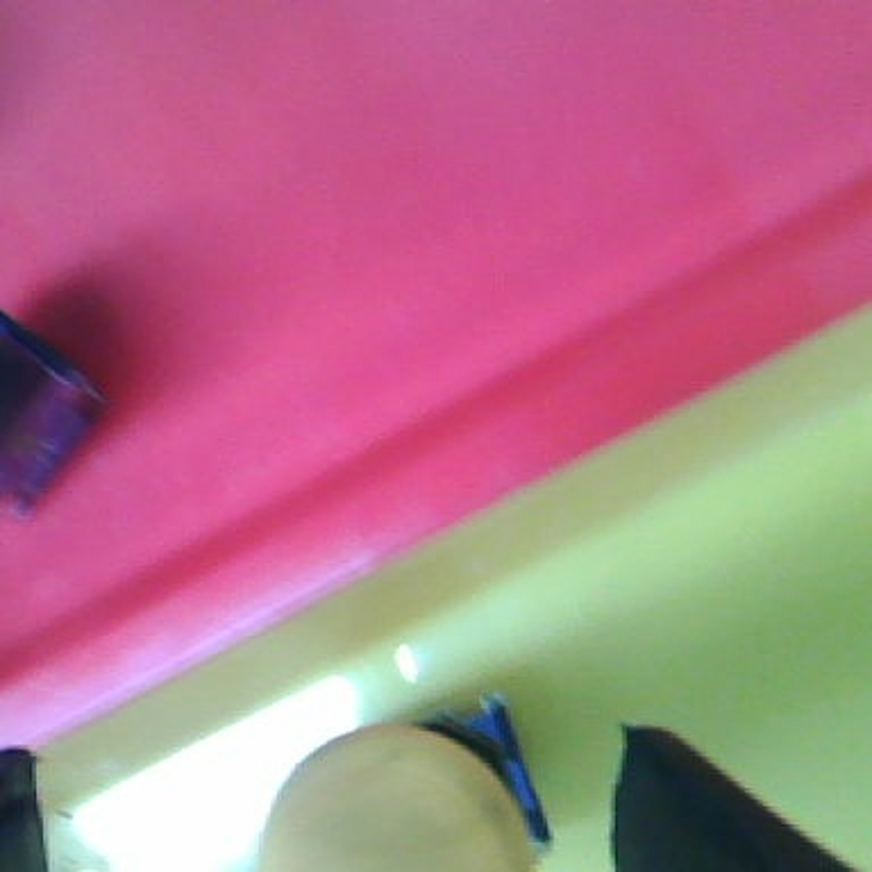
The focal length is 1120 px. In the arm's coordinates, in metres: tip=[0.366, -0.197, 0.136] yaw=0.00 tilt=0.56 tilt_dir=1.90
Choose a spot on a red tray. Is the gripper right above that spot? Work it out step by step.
Red tray: pixel (375, 255)
Where the gripper would land: (397, 798)
Offset right in the image ≈ -0.011 m
Offset up in the image ≈ 0.104 m
Image right, in the arm's axes = (cos(yaw), sin(yaw)) = (cos(0.00), sin(0.00)) = (1.000, 0.000)
Image up, in the arm's axes = (-sin(yaw), cos(yaw)) = (0.000, 1.000)
Move = offset right × image right + offset up × image up = -0.011 × (1.000, 0.000) + 0.104 × (0.000, 1.000) = (-0.011, 0.104) m
New position = tip + move = (0.366, -0.197) + (-0.011, 0.104) = (0.355, -0.093) m
Length of the move = √((-0.011)² + 0.104²) = 0.105 m
Lined up (within 0.02 m)? 0.105 ≥ 0.02, so no
